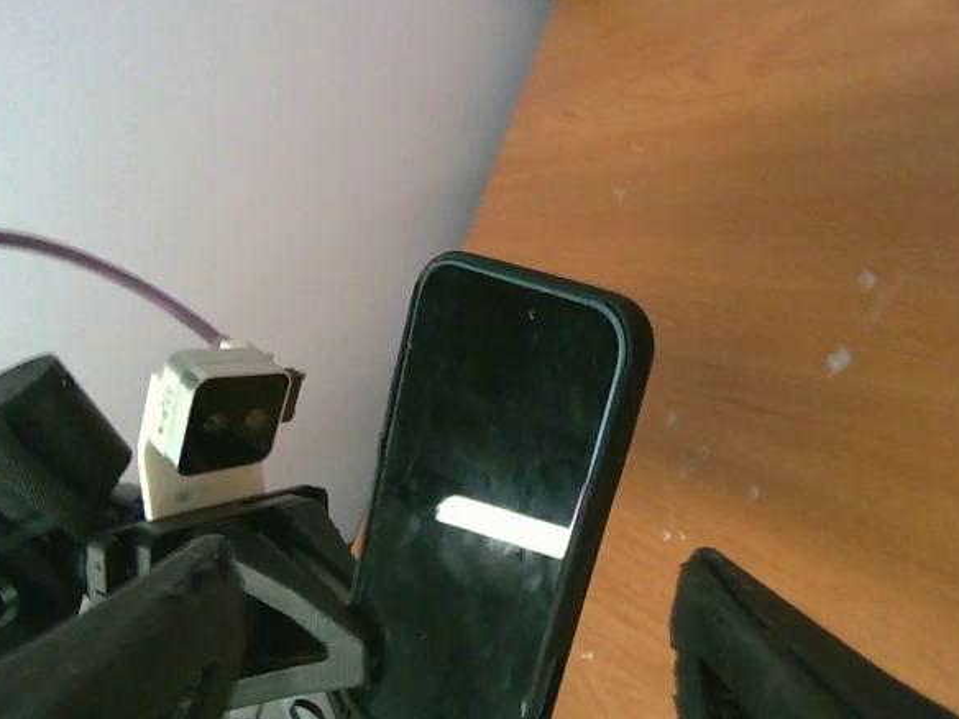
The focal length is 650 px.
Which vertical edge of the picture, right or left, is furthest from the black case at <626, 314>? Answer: left
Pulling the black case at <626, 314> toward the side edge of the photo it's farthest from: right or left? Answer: left
